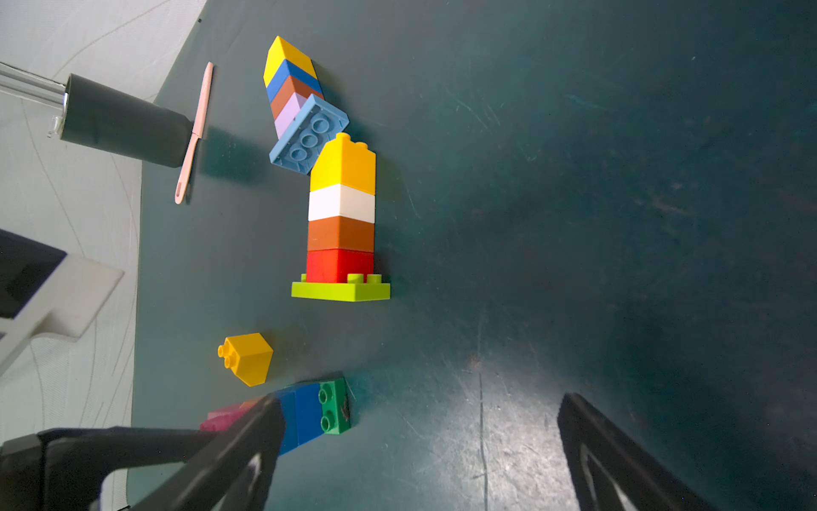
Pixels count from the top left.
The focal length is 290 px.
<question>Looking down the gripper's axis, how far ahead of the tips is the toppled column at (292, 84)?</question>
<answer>19.6 centimeters</answer>
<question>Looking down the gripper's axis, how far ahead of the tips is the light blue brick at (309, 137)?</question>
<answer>18.4 centimeters</answer>
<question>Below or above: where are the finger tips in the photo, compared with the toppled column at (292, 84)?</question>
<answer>below</answer>
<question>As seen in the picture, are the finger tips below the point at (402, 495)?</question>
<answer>no</answer>
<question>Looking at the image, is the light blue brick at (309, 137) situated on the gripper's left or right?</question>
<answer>left</answer>
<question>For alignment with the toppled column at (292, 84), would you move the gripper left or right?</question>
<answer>left</answer>
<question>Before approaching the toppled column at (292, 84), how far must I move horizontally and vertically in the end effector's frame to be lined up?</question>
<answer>left 9.8 centimeters, then up 9.8 centimeters</answer>
